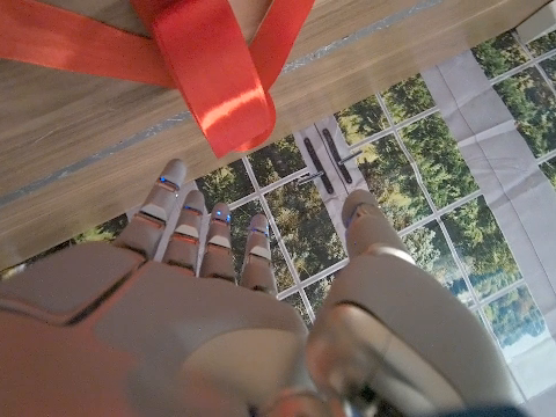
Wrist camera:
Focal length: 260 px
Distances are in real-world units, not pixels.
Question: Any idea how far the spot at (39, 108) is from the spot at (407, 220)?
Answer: 60.3 cm

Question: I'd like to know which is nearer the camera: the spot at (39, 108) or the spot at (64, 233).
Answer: the spot at (39, 108)

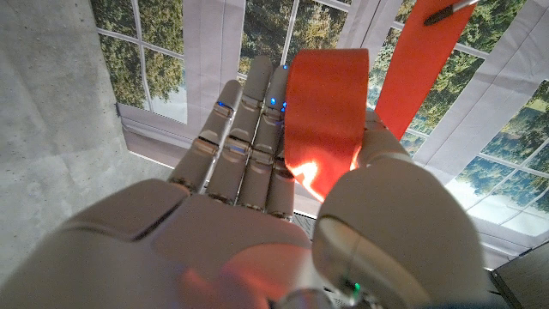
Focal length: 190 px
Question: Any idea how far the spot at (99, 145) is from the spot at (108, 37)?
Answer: 38.2 cm

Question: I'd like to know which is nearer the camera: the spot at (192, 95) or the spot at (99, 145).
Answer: the spot at (192, 95)

